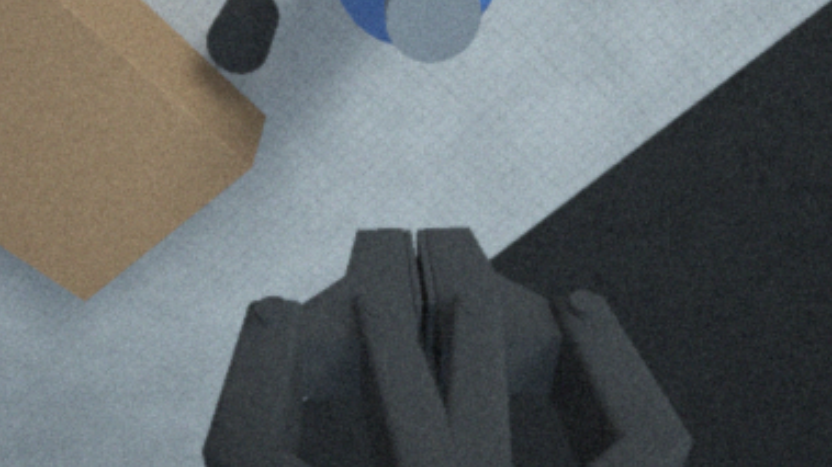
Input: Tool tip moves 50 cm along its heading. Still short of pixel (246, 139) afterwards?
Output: no
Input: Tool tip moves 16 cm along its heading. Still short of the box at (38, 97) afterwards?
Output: yes
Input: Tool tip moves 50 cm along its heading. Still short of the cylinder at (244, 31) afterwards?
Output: no
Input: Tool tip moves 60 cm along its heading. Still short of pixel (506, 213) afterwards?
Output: no
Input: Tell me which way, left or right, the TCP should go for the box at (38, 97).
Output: Pretty sure it's left.
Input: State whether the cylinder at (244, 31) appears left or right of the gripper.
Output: Hmm, left.
